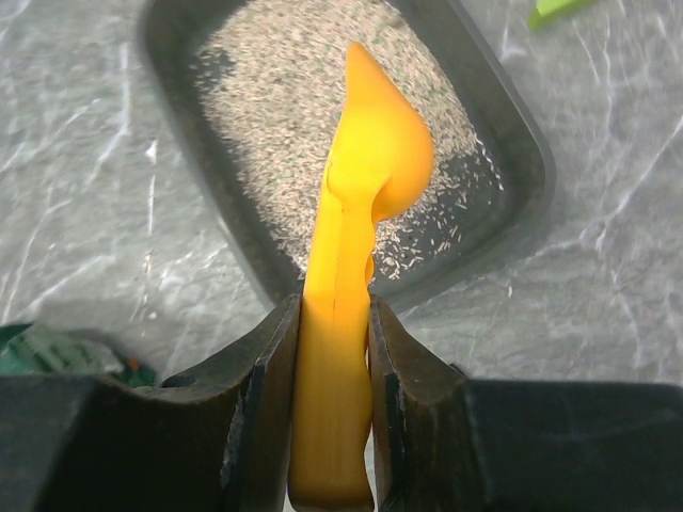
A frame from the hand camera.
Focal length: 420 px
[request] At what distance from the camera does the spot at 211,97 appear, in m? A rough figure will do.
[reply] Around 0.41 metres
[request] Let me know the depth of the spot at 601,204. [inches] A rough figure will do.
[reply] Around 15 inches
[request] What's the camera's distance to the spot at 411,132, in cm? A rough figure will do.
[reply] Around 17 centimetres
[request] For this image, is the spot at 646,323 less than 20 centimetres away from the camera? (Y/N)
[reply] N
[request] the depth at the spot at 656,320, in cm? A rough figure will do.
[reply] Around 36 centimetres
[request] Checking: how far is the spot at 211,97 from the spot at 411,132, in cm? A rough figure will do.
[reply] Around 31 centimetres
